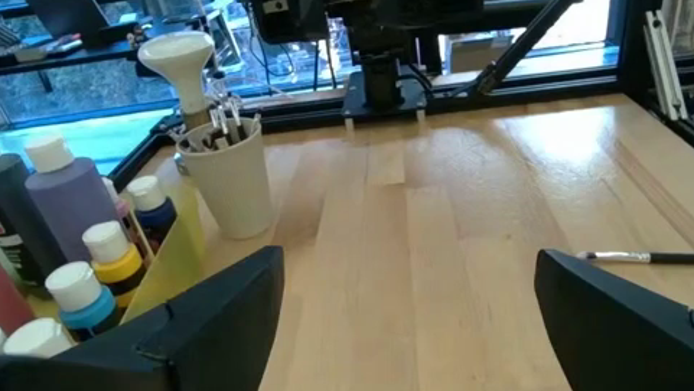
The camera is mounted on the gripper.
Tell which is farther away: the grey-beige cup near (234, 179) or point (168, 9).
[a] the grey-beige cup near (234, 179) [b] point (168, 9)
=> b
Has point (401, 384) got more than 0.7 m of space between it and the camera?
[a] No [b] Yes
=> a
